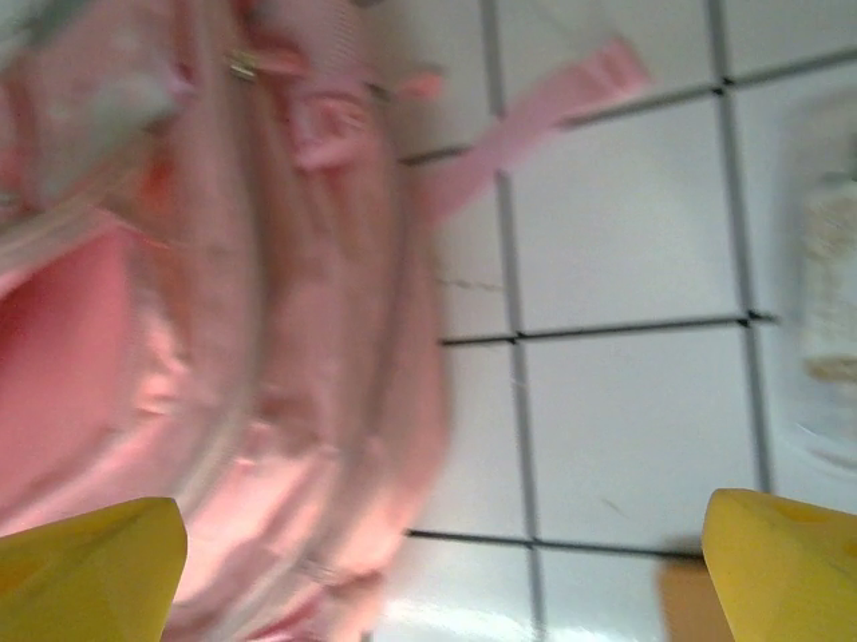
**Question:** Tell me if the fingertips are on the left or right side of the loose pink strap near (536, 121) as seen in the image.
**Answer:** left

**Question:** Compared to the bag near (269, 336), is the loose pink strap near (536, 121) more to the left or to the right in this photo?
**Answer:** right

**Question:** Direction in the image for moving the loose pink strap near (536, 121) to the bag near (269, 336)? Answer up or down.
**Answer:** down

